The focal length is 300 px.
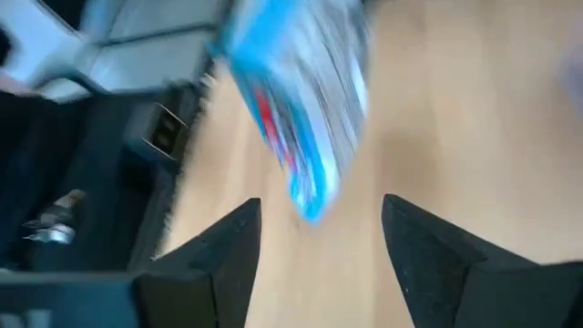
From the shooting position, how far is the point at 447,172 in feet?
0.743

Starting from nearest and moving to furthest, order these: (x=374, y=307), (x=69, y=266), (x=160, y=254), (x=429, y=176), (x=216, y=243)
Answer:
(x=216, y=243), (x=374, y=307), (x=429, y=176), (x=160, y=254), (x=69, y=266)

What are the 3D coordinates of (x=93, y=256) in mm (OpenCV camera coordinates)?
(-300, 141, 447)

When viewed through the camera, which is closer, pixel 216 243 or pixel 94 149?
pixel 216 243

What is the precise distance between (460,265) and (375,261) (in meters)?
0.162

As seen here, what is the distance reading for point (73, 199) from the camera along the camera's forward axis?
19.31 inches

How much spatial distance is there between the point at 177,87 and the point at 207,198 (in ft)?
0.435

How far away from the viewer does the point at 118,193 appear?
485 mm

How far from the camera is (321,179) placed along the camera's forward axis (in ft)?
0.443

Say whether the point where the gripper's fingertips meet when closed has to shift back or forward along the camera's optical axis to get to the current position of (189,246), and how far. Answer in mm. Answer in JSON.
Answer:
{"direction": "back", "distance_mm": 39}

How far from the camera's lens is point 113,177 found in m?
0.502

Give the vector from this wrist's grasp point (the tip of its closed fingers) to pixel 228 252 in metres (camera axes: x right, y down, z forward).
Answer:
(-0.025, 0.002, -0.041)

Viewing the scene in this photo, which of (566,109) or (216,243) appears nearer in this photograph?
(216,243)

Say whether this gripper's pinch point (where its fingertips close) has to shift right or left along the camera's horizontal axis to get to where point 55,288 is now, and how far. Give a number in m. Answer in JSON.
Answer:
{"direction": "left", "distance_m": 0.040}

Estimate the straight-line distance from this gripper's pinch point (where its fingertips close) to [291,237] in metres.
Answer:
0.139

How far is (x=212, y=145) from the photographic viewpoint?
0.311m

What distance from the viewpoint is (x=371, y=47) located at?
0.302m

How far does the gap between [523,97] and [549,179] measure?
71 mm

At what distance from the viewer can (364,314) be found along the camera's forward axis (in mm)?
202

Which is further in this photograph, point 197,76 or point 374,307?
point 197,76

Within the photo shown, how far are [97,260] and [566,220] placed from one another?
21.45 inches

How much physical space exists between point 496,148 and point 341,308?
16.7 centimetres

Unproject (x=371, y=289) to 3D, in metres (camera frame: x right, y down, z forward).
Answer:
(0.056, 0.088, 0.207)

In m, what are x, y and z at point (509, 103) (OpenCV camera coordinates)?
(0.175, -0.048, 0.235)

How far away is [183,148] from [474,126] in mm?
270

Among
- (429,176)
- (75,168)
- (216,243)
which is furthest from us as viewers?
(75,168)

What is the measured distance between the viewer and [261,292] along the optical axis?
229 mm
